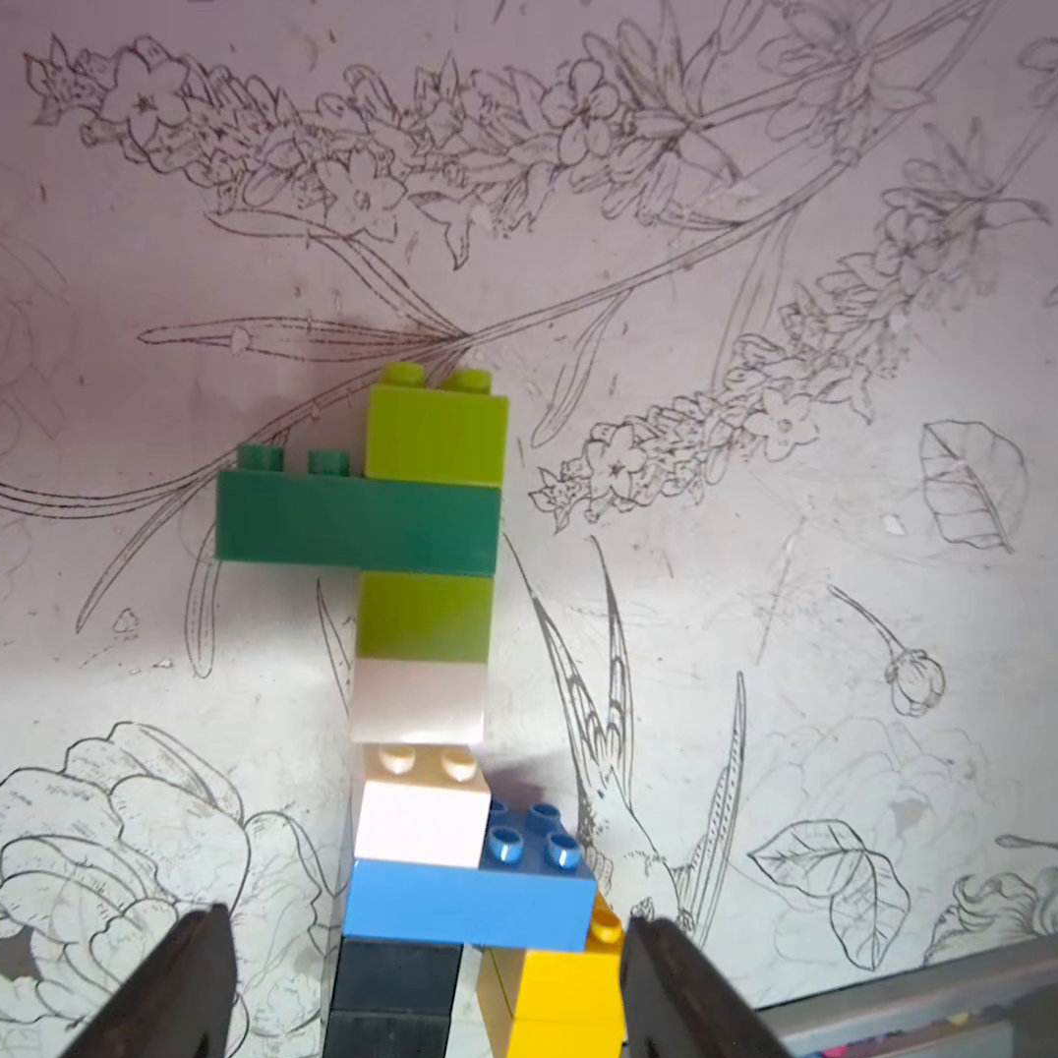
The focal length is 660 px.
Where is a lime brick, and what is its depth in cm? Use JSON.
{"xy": [421, 612], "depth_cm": 15.6}
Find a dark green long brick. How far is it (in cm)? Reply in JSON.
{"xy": [349, 522], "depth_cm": 15.0}
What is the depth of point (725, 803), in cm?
20.9
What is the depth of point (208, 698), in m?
0.182
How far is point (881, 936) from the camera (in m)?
0.225
